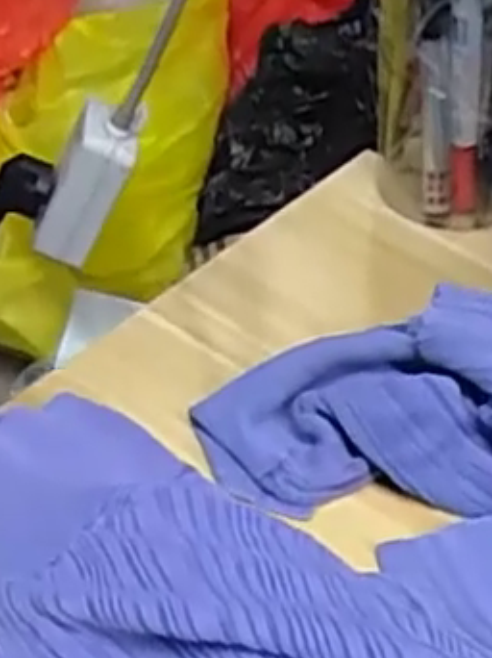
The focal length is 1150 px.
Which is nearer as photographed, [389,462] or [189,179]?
[389,462]

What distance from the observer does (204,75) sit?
0.813 metres

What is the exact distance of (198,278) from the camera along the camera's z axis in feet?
2.009

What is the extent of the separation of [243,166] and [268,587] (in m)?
0.498

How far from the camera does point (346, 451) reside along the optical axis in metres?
0.505

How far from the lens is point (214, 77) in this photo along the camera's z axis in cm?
81.8

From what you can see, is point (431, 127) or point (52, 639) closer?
point (52, 639)

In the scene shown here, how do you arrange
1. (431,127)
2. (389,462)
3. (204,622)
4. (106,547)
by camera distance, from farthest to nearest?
(431,127) → (389,462) → (106,547) → (204,622)

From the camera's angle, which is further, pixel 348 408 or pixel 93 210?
pixel 93 210

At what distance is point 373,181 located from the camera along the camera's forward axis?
661 millimetres

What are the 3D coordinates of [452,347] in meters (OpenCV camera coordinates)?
(0.090, 0.008, 0.508)

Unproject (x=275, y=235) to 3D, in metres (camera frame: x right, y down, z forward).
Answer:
(0.016, -0.049, 0.624)

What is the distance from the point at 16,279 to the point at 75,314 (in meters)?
0.045

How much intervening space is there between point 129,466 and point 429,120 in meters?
0.277

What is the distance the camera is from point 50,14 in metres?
0.797

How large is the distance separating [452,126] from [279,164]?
0.761ft

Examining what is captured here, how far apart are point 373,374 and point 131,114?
0.762ft

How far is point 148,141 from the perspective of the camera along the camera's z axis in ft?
2.566

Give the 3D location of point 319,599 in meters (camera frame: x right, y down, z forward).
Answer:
(0.024, 0.088, 0.370)

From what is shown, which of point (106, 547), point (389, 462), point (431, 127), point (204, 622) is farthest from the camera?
point (431, 127)

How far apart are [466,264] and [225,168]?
0.242 meters

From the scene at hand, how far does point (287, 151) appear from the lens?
0.820 metres

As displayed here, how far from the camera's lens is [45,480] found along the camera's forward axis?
1.428 feet
